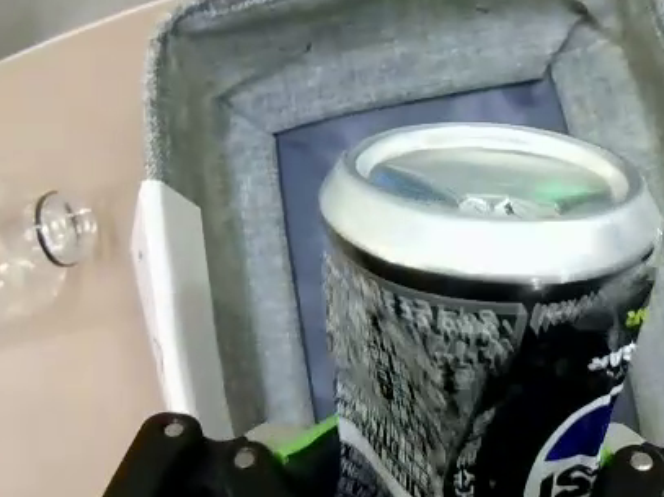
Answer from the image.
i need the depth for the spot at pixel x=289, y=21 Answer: 0.269 m
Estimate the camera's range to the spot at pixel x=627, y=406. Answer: 0.256 m
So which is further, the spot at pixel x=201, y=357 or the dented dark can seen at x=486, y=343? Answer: The spot at pixel x=201, y=357
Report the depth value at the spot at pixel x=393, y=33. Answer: 0.288 m
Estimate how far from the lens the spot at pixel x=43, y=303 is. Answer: 0.335 m
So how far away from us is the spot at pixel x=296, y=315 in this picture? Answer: 0.300 m
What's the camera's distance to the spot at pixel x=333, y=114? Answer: 0.313 m
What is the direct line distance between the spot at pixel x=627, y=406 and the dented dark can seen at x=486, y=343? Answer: 0.223 m
